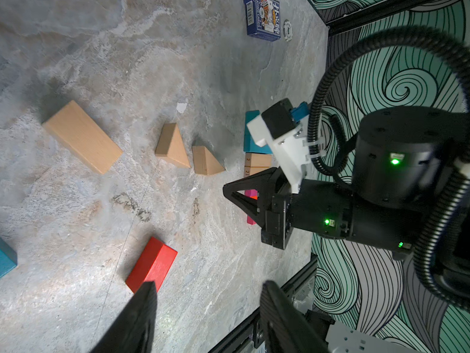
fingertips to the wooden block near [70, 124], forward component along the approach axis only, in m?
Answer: 0.110
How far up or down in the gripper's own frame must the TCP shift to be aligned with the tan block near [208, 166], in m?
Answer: down: 0.036
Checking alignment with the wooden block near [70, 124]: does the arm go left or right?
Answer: left
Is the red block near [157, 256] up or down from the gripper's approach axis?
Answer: down
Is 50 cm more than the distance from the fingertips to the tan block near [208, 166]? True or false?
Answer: true
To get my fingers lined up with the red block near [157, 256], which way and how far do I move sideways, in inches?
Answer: left: 2.3
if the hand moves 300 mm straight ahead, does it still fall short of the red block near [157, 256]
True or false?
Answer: false
